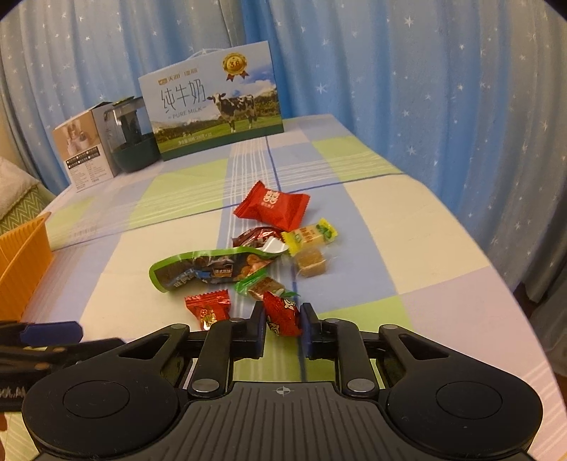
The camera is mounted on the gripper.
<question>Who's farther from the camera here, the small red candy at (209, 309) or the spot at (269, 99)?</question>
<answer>the spot at (269, 99)</answer>
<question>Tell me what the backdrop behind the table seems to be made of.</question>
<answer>It seems to be made of fabric, hanging in folds like a curtain.</answer>
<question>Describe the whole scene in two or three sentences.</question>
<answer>Small wrapped packets in red, green, yellow and brown are scattered over a table covered with a pastel checked cloth, with black gripper parts in the foreground. At the back of the table stand a box with a cow pictured on it, a dark container with a clear upper part and another box. A blue and grey curtain with small star shapes hangs behind the table, and part of an orange object shows at the left edge.</answer>
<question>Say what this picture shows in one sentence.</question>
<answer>A black gripper reaches over a table with a pastel checked cloth, where a pile of small, colourful wrapped packets lies in front of some boxes and a dark container.</answer>
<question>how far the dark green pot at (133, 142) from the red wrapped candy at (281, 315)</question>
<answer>57.1 centimetres</answer>
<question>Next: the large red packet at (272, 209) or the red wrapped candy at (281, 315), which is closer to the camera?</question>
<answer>the red wrapped candy</answer>
